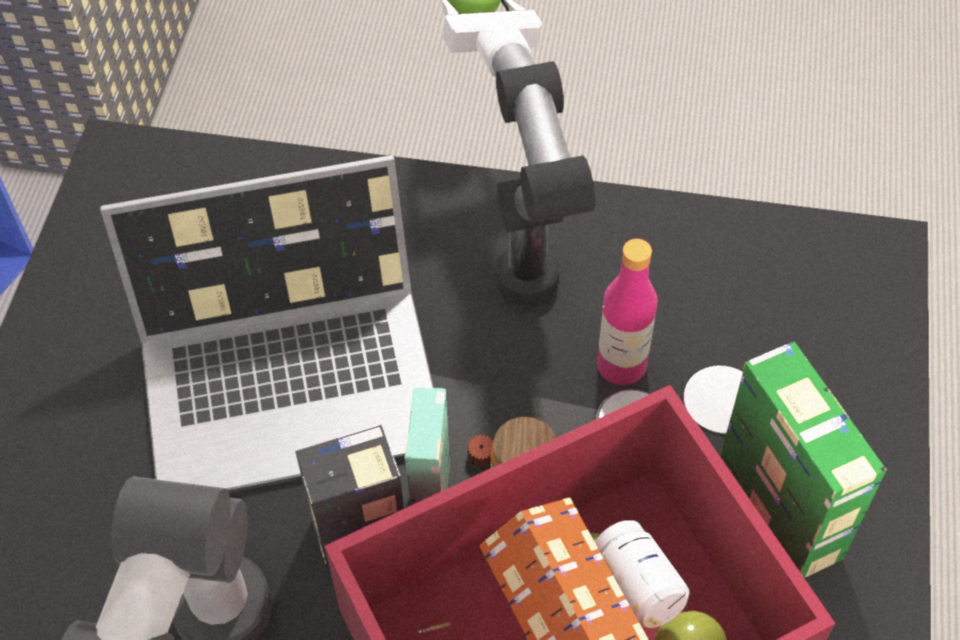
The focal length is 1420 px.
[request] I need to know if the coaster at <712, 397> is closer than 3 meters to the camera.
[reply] yes
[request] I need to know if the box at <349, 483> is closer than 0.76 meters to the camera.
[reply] no
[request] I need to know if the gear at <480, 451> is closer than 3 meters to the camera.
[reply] yes
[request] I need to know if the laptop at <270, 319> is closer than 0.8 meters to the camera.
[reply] no
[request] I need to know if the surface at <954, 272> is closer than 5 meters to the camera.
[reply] yes
